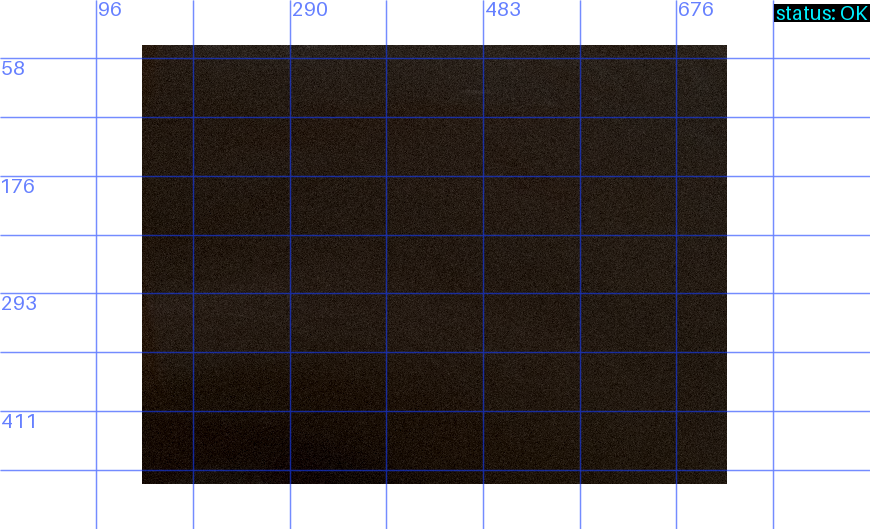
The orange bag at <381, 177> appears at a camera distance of 18.9 cm.
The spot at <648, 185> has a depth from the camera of 16.6 cm.
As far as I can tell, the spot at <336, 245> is 21.4 cm from the camera.
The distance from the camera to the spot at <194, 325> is 24.6 cm.
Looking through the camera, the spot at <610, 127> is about 16.0 cm away.
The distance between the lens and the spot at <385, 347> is 25.9 cm.
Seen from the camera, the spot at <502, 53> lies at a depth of 15.3 cm.
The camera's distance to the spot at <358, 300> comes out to 23.7 cm.
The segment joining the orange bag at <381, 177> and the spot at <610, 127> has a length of 5.5 cm.
